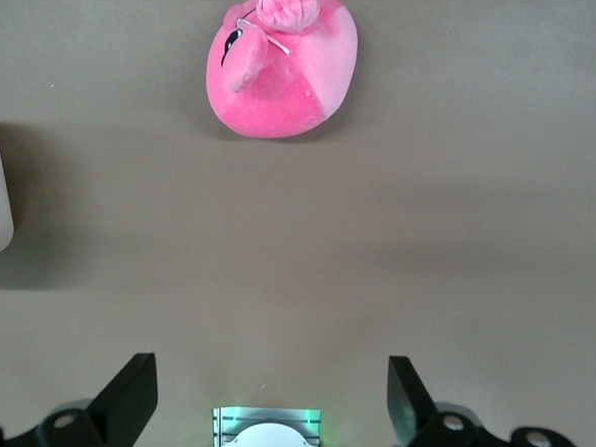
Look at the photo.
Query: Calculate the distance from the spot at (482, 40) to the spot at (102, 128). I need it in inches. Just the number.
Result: 20.5
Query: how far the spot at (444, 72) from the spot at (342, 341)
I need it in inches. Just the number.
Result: 17.3
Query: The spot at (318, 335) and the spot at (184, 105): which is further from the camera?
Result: spot at (318, 335)
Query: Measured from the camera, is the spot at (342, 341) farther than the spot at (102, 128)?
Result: yes
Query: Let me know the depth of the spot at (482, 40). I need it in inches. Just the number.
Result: 20.0
